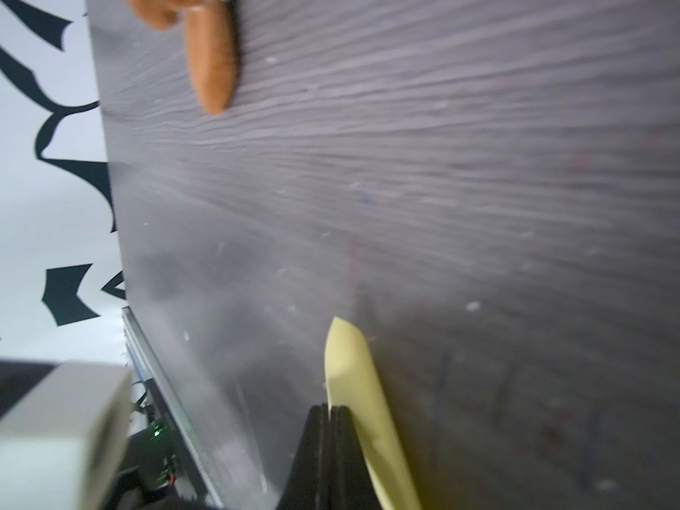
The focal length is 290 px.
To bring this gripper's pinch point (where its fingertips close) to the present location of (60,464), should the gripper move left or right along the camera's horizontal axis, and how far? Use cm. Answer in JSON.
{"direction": "left", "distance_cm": 6.5}

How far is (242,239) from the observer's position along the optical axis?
15.7cm

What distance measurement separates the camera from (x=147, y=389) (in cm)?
39.6

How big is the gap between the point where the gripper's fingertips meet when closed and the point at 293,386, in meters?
0.05

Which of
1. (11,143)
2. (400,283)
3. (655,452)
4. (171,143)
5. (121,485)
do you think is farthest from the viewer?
(11,143)

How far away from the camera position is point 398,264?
8.7 cm

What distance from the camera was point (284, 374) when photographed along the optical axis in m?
0.14

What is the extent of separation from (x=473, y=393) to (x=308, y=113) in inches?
3.93

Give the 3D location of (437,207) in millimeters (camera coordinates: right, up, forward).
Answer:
(26, 12, 76)

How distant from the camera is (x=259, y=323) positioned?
0.16 m

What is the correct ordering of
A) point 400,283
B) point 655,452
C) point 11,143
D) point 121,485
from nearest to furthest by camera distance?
1. point 655,452
2. point 400,283
3. point 121,485
4. point 11,143

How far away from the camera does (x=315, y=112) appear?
103mm

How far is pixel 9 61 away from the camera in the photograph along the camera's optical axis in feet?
1.32

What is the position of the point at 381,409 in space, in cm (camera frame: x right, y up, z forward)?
(1.3, -4.7, 9.3)

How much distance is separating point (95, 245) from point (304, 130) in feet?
1.92

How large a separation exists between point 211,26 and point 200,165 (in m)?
0.08

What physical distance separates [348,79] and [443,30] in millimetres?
31

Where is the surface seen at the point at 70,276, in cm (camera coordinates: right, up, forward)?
(-47.3, -3.5, 49.5)

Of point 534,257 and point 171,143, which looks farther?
point 171,143

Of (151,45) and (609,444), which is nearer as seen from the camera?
(609,444)

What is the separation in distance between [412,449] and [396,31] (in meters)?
0.12

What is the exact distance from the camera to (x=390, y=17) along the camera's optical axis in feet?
0.25

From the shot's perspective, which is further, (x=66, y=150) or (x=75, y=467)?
(x=66, y=150)

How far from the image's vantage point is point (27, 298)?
0.47 meters

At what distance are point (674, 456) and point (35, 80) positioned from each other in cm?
69.2

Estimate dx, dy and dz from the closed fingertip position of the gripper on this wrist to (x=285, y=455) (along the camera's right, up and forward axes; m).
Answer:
(-0.030, -0.052, 0.062)

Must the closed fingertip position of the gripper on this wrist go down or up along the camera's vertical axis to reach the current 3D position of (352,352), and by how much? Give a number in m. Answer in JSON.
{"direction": "up", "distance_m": 0.020}
